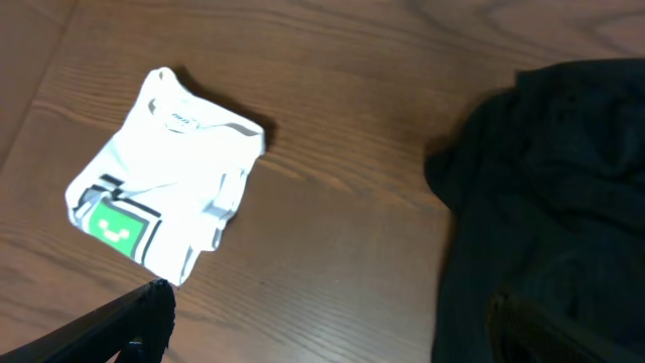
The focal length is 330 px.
The cloth at (153, 197) has a width of 18 cm.
The range from the camera to the black fabric at (538, 176) is 34 cm.
distance from the cloth at (153, 197) to the black fabric at (538, 176) is roughly 42 cm
